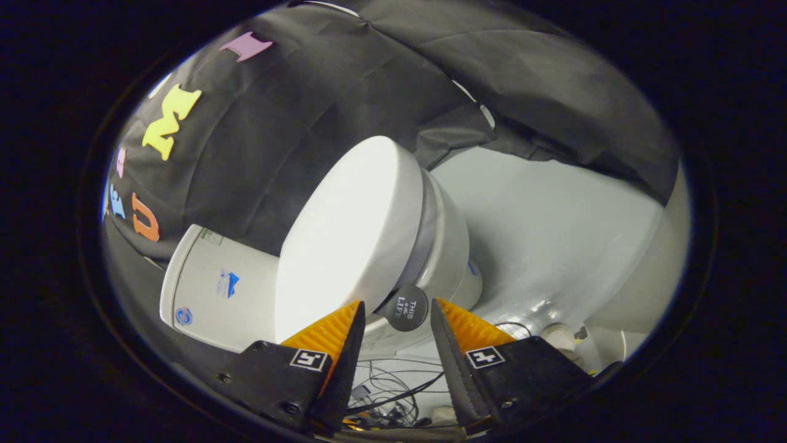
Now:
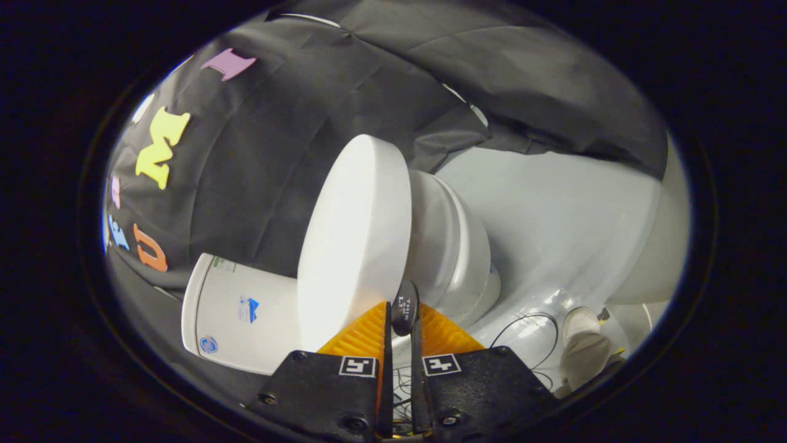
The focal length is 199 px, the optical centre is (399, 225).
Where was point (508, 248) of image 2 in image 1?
[495, 252]
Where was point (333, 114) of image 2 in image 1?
[340, 99]
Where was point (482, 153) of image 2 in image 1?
[484, 154]
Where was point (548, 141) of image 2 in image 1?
[553, 150]
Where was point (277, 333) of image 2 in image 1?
[252, 311]
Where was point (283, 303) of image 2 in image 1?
[263, 282]
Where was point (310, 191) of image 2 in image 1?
[307, 173]
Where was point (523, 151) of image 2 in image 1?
[526, 156]
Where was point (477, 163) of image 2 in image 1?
[477, 164]
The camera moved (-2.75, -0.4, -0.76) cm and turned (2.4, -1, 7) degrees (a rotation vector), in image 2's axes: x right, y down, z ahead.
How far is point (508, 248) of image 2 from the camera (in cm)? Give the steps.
Match in image 1: (495, 252)
Lens distortion: too large to triangulate
Depth by eye ≈ 52.3 cm
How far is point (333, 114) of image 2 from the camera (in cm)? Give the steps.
Match in image 1: (340, 99)
Lens distortion: too large to triangulate
Depth by eye ≈ 69.1 cm
